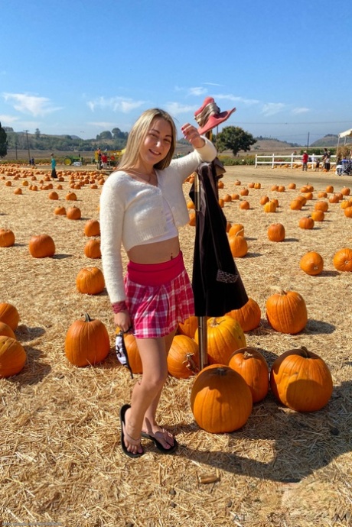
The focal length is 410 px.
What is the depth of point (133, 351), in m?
3.88
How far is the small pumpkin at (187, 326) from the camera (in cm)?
431.6
